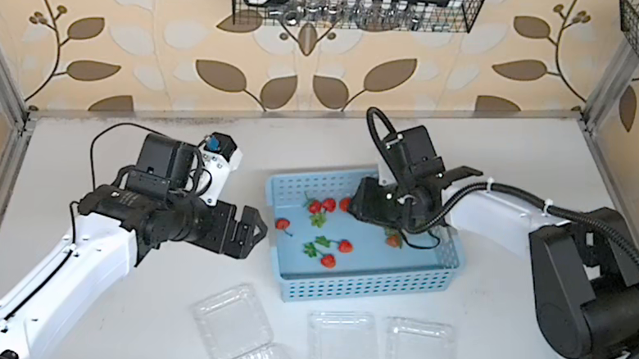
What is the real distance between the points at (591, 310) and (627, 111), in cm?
78.2
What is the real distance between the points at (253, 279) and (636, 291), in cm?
54.6
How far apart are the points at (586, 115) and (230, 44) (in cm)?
75.3
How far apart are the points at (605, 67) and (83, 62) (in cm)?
102.1
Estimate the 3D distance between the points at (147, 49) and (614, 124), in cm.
94.2
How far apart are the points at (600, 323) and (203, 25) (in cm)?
80.9
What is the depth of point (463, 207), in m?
0.719
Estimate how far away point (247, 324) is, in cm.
94.6
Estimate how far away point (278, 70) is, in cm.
120.0
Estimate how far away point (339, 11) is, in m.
0.907
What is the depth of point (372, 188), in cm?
94.0
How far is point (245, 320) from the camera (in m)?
0.951
